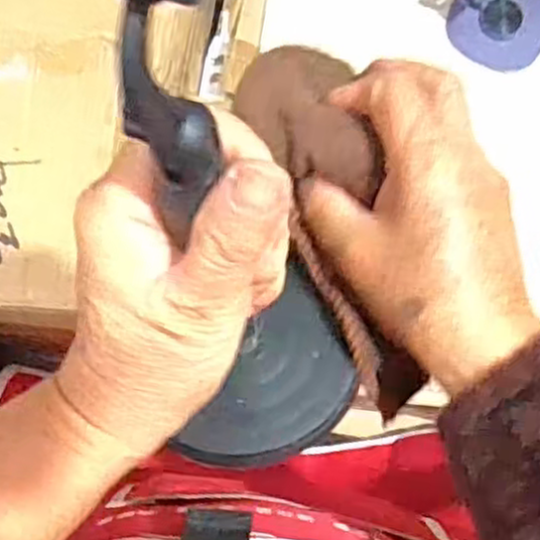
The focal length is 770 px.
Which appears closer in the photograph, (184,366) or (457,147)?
(184,366)

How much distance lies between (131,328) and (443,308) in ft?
0.404

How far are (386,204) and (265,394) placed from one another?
9.5 centimetres

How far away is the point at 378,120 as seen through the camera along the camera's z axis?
32.8 cm

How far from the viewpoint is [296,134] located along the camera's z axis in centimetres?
34.8

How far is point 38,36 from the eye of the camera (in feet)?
2.000

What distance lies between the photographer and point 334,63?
38.3 cm

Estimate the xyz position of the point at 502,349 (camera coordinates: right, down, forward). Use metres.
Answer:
(0.089, 0.031, 0.296)

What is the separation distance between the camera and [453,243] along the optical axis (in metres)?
0.302

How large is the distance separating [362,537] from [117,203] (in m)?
0.236

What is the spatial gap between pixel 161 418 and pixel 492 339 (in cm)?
13.0

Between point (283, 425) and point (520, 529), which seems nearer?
point (520, 529)

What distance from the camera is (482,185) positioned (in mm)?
311

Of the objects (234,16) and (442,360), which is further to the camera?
(234,16)

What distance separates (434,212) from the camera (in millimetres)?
304

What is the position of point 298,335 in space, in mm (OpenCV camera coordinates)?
(13, 29, 343)

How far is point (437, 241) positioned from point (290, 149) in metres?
0.084

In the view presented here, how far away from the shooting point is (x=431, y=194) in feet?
1.000

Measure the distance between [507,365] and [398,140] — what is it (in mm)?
98

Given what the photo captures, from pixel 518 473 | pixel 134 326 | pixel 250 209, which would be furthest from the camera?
pixel 518 473

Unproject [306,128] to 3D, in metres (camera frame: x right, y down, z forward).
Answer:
(0.016, -0.061, 0.348)

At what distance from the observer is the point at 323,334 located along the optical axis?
1.121ft

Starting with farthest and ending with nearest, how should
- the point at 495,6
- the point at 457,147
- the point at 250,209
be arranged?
the point at 495,6 → the point at 457,147 → the point at 250,209
